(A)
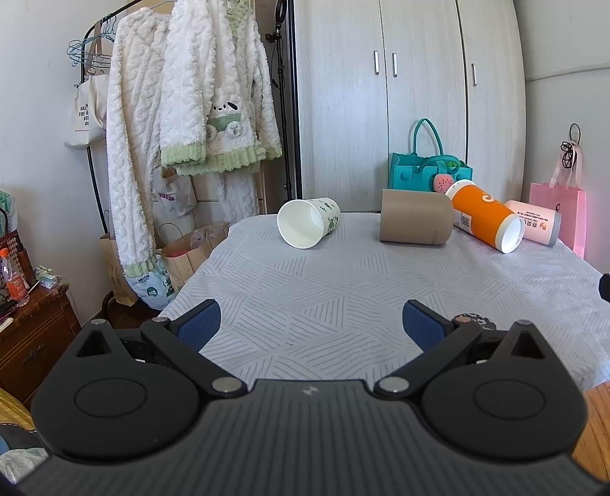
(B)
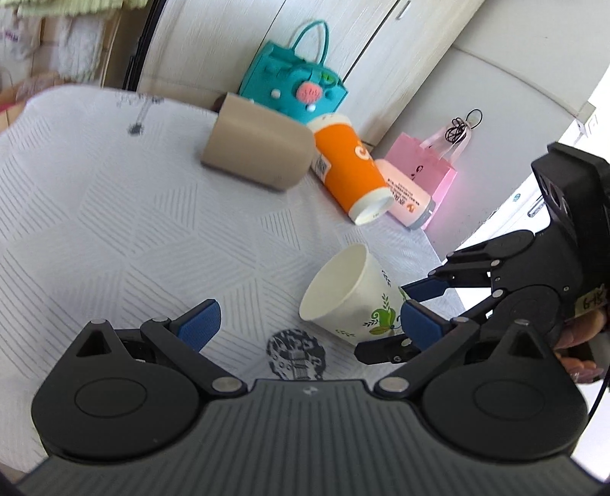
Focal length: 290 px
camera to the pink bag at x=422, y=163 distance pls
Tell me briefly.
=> Close to 37.9 inches.
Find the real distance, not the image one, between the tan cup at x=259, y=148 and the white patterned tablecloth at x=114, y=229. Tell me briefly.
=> Around 5.8 inches.
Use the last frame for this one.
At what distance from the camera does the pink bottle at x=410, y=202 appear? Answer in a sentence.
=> The pink bottle at x=410, y=202 sits about 15.3 inches away.
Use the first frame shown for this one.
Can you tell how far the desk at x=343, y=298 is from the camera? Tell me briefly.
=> Around 11.0 inches.
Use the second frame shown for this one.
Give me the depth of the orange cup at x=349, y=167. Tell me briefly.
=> Roughly 12.8 inches from the viewpoint.
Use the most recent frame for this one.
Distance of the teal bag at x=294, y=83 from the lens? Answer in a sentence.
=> It's roughly 28.4 inches from the lens.
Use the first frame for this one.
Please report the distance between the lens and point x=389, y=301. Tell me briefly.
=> 10.6 inches, roughly.
